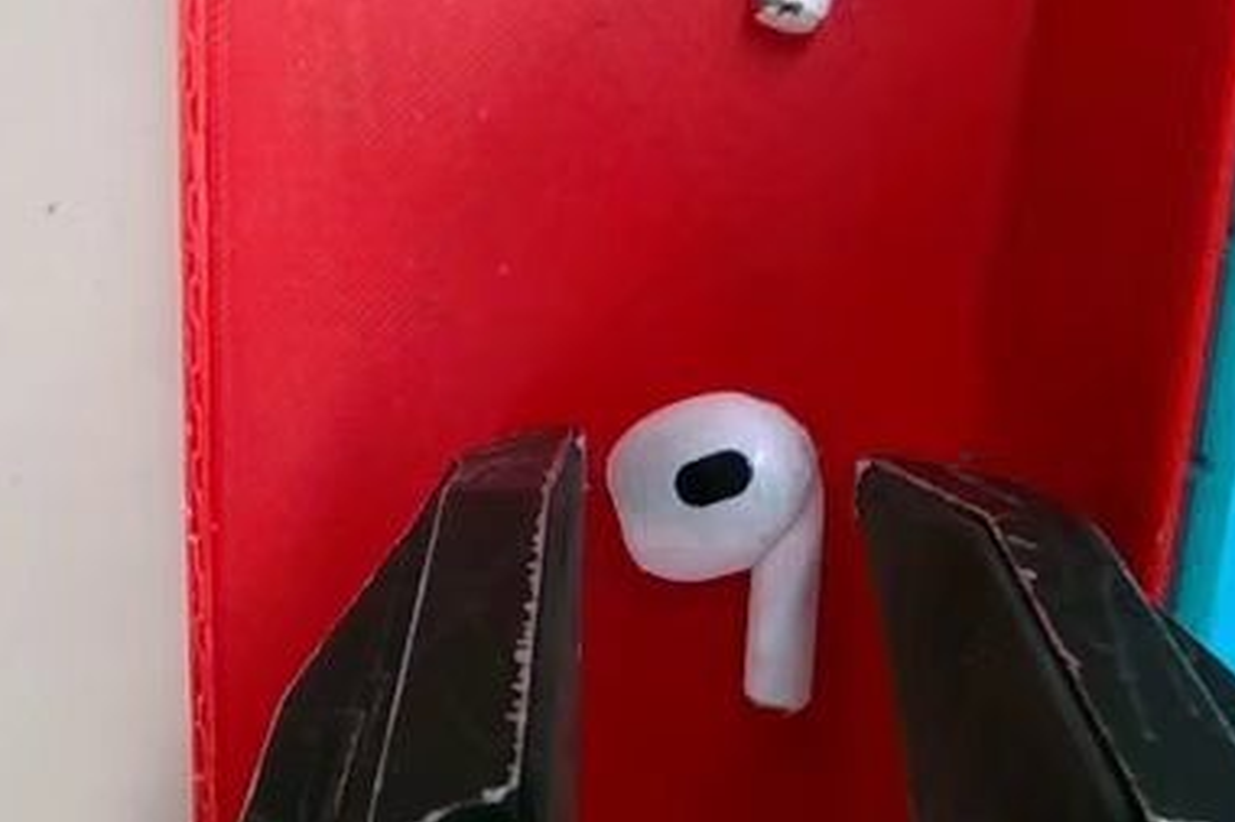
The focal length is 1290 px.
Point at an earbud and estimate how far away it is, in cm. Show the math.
Pixel: (716, 475)
Edges: (632, 552), (820, 552)
Apparent size = 820 − 632 = 188 px
Physical size ≈ 1.6 cm
Distance = focal length × physical size ÷ apparent size = 1290 × 1.6 ÷ 188 = 11.0 cm
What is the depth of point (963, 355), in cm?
11.1
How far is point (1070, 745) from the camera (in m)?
0.065
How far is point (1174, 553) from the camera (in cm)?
8.8
